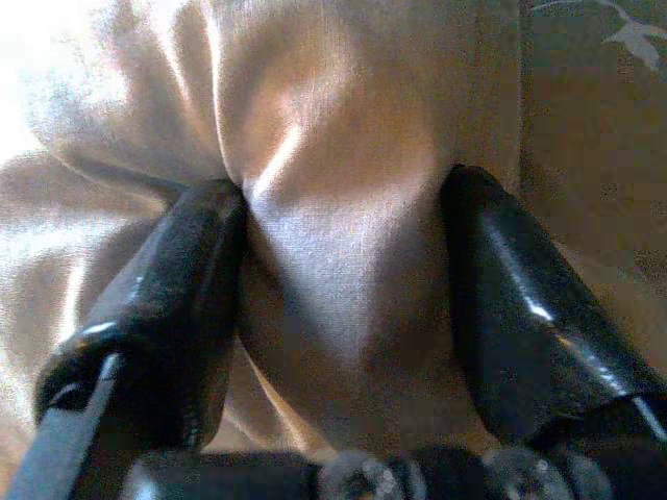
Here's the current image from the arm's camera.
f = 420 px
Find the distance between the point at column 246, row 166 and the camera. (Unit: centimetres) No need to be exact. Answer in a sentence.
The camera sees the point at column 246, row 166 at a depth of 8 centimetres.
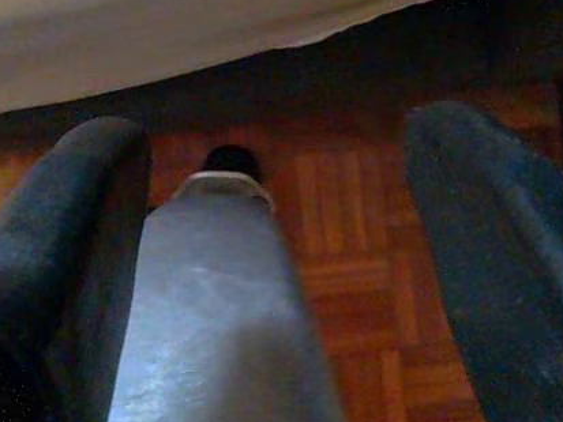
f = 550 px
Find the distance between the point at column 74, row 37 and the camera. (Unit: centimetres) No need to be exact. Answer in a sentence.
The camera sees the point at column 74, row 37 at a depth of 26 centimetres.
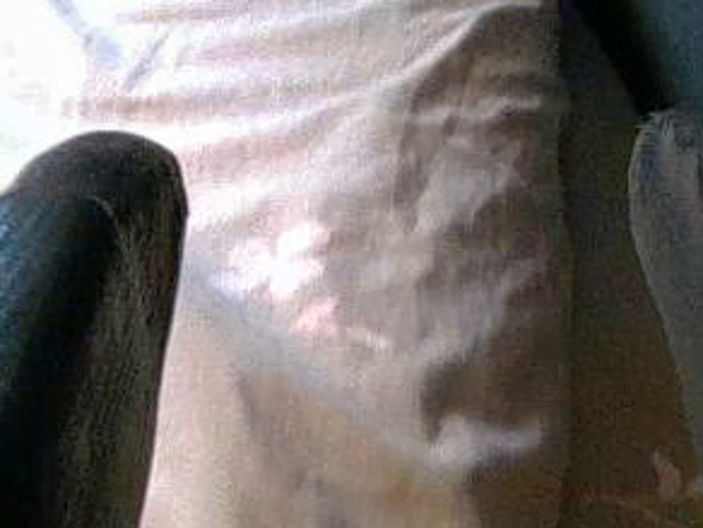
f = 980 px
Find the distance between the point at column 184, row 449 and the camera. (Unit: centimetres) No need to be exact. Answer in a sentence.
The camera sees the point at column 184, row 449 at a depth of 27 centimetres.
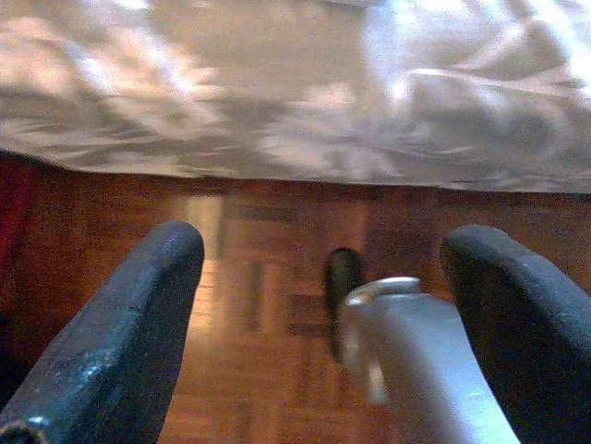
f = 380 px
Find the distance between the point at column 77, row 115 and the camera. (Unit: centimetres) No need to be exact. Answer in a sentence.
The camera sees the point at column 77, row 115 at a depth of 30 centimetres.
